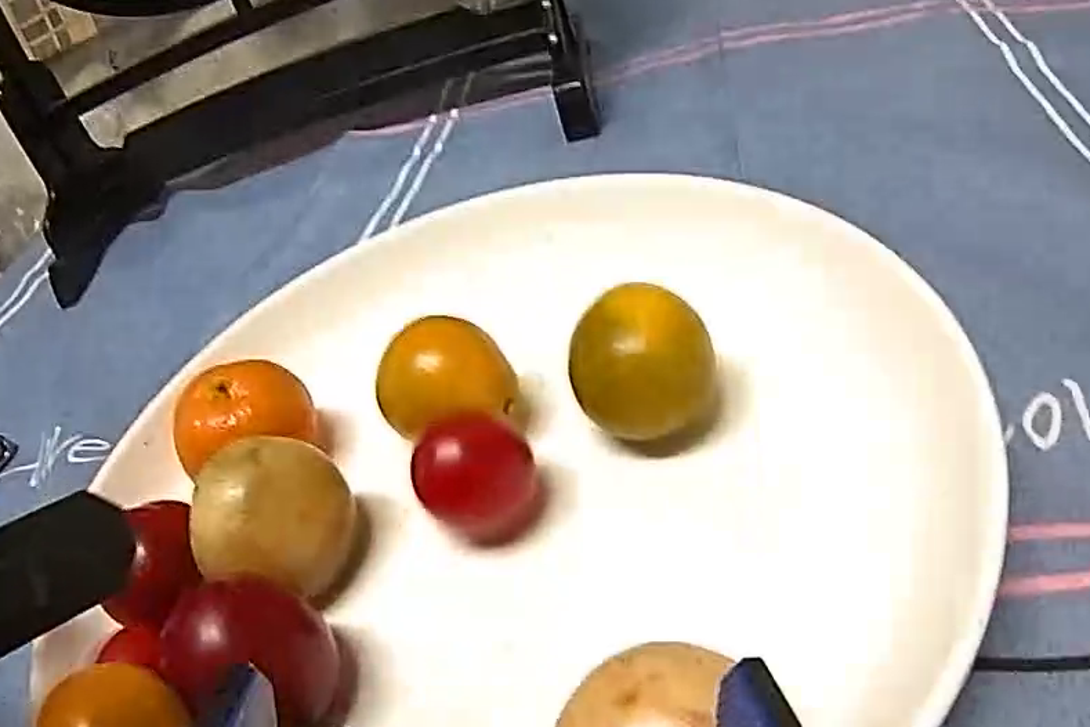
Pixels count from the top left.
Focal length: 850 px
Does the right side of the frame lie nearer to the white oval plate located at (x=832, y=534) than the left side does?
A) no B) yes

B) yes

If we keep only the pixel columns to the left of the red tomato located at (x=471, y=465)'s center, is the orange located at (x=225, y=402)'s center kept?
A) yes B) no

A) yes

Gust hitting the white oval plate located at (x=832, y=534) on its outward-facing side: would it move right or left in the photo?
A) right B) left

B) left

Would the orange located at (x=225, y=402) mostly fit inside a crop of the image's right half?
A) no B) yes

A) no

